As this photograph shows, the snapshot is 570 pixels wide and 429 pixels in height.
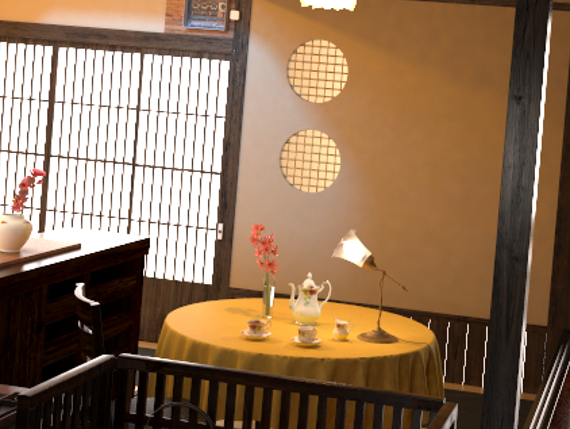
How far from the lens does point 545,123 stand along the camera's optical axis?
747cm

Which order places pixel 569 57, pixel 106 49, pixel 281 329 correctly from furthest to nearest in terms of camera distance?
pixel 106 49
pixel 569 57
pixel 281 329

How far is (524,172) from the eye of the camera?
3693 mm

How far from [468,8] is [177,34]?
1994 millimetres

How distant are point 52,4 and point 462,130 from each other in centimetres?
301

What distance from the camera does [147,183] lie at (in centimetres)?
1028

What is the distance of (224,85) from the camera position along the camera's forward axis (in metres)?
9.98

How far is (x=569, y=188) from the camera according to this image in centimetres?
745

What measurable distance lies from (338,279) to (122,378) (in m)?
3.96

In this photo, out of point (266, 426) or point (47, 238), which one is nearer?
point (266, 426)

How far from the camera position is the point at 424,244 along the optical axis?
7.78 m

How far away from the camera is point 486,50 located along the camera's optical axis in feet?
24.7

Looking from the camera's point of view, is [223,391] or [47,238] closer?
[223,391]

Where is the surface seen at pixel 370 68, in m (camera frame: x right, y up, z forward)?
(0.56, 0.95, 7.78)

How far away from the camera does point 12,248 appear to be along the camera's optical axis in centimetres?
568

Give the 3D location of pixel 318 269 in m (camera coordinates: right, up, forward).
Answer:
(0.22, -0.36, 8.01)

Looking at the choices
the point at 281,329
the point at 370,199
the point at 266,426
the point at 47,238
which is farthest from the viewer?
the point at 370,199

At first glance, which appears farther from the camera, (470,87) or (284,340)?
(470,87)

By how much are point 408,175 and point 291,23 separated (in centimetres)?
128

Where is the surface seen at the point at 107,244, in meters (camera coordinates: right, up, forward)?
(-0.90, -0.14, 6.25)

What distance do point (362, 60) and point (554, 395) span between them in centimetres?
280

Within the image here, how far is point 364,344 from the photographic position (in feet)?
18.4

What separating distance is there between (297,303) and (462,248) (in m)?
2.08
